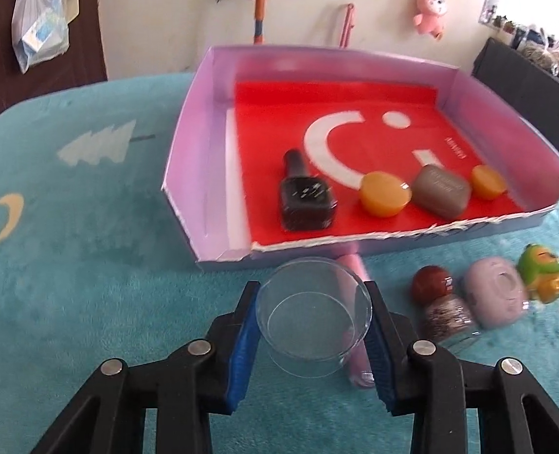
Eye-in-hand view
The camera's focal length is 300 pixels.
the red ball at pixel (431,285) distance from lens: 0.151m
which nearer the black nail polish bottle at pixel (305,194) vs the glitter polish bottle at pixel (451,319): the glitter polish bottle
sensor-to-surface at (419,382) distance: 0.064m
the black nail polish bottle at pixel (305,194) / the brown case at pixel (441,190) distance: 0.110m
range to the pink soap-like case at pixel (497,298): 0.142m
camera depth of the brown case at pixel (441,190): 0.206m
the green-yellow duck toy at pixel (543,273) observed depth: 0.146m
